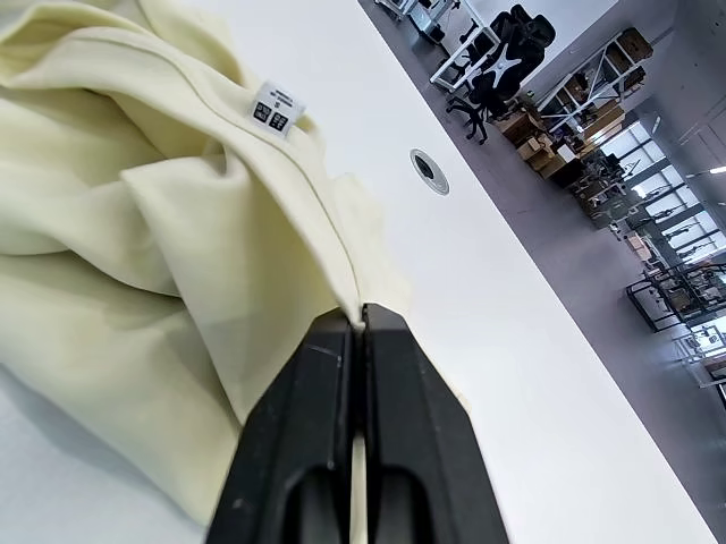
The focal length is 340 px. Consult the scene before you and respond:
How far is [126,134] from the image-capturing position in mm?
136

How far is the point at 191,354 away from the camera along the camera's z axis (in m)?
0.120

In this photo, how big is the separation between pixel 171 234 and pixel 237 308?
0.098 feet

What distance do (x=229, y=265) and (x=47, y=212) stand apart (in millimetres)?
56

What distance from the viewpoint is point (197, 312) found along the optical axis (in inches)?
4.40

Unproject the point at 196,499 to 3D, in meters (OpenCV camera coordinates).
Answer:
(-0.051, 0.064, 0.105)

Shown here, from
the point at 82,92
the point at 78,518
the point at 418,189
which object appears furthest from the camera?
the point at 418,189

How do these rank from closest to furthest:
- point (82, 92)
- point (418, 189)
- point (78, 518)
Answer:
point (78, 518), point (82, 92), point (418, 189)

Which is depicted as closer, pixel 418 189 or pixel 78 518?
pixel 78 518

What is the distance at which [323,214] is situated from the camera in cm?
11.6

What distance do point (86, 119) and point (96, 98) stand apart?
0.45 inches

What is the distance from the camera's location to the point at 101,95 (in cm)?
13.3

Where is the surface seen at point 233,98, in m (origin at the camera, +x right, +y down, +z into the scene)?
(-0.049, -0.073, 0.130)

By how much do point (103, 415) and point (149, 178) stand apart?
0.232 ft

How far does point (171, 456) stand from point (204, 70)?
0.444ft

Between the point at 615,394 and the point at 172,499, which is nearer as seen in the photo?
the point at 172,499

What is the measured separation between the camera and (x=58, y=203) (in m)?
0.107

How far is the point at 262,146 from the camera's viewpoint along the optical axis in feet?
0.393

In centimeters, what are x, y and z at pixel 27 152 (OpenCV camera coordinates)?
(-11.1, -4.6, 11.2)

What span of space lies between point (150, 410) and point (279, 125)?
0.361 feet

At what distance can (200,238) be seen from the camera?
0.106m

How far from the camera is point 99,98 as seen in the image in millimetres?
133

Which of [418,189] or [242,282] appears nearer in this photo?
[242,282]
